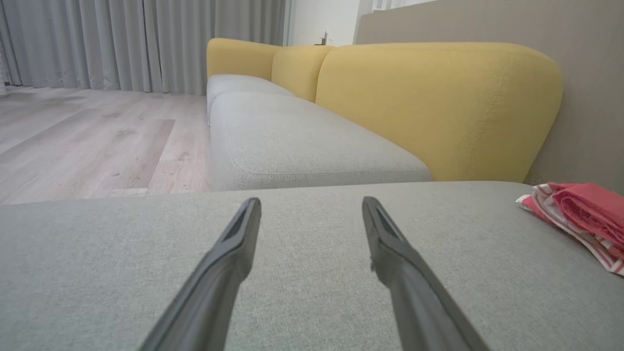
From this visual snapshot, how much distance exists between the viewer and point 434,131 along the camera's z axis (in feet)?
2.490

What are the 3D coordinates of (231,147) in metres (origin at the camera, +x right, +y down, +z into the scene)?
(-0.205, -0.072, 0.650)

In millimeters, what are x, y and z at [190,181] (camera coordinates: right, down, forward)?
(-542, 26, 1133)

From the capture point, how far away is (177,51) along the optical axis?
3015 mm

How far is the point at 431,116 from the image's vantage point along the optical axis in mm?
772

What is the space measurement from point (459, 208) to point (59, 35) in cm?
387.2

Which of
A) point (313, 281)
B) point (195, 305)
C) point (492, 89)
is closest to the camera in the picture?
point (195, 305)

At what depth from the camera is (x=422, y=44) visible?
0.899 m

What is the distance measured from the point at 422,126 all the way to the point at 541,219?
0.477 meters

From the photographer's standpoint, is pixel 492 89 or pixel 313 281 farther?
pixel 492 89

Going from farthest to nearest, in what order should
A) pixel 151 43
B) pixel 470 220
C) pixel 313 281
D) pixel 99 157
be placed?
pixel 151 43
pixel 99 157
pixel 470 220
pixel 313 281

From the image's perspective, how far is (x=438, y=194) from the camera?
423 mm

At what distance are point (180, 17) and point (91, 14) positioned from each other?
34.88 inches

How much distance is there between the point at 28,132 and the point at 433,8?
7.511 feet

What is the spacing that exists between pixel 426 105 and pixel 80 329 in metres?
0.869

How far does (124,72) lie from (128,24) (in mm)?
510

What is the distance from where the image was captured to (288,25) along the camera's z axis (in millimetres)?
3135

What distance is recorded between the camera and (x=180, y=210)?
297mm

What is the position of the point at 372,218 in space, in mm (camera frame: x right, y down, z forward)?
(22, 16, 94)

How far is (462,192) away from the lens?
1.474 ft

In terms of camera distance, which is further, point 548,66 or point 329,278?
point 548,66

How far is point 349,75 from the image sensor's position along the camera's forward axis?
1232 millimetres

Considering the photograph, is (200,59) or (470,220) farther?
(200,59)
